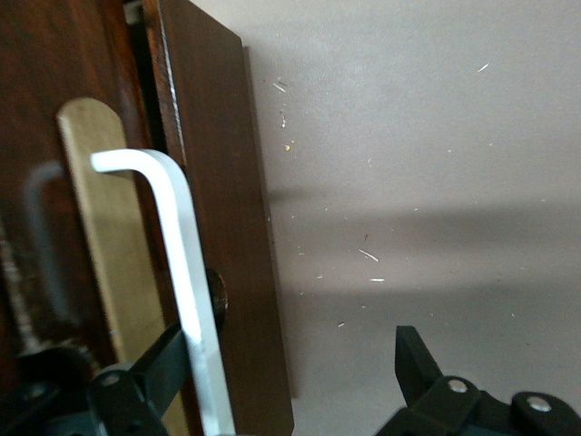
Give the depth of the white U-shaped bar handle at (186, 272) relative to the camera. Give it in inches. Estimated at 5.3 in.
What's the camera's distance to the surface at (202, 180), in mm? It's about 181 mm away.
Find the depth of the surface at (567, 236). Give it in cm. Maybe 23.7 cm.
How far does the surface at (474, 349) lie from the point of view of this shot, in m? Estimated at 0.271 m.
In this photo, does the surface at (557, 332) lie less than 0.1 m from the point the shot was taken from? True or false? False.
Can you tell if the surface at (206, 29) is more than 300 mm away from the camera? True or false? False.
